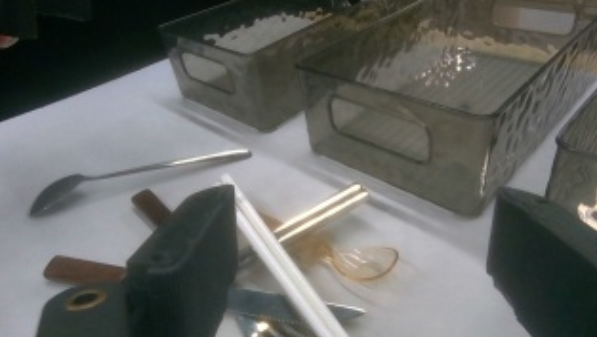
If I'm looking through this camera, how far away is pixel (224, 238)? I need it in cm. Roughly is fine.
Around 9 cm.

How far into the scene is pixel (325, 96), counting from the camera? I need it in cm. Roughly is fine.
Pixel (325, 96) sits about 30 cm away.

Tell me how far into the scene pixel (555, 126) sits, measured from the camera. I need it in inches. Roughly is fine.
Maybe 13 in.

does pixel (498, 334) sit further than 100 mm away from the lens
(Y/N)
Y

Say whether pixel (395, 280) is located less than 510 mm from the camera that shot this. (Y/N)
Y

